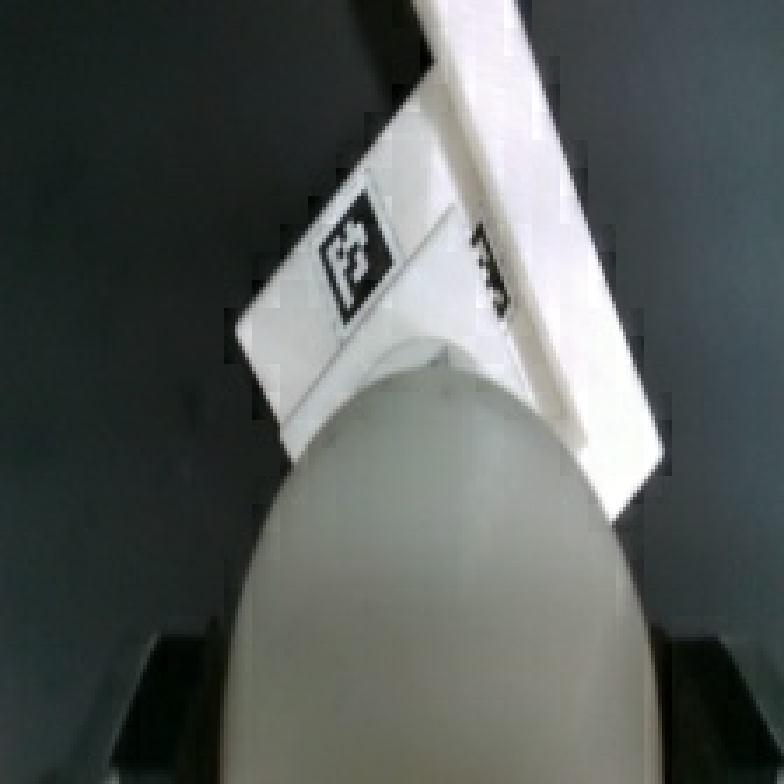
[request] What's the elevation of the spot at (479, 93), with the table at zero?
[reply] 2.9 centimeters
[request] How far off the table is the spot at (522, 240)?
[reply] 2.9 centimeters
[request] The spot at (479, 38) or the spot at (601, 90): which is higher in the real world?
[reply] the spot at (479, 38)
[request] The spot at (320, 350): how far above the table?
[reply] 1.9 centimeters
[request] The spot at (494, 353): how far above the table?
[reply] 6.2 centimeters
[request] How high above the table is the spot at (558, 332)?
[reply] 2.9 centimeters
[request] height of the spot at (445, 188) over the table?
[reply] 1.6 centimeters
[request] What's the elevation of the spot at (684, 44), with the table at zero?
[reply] 0.0 centimeters
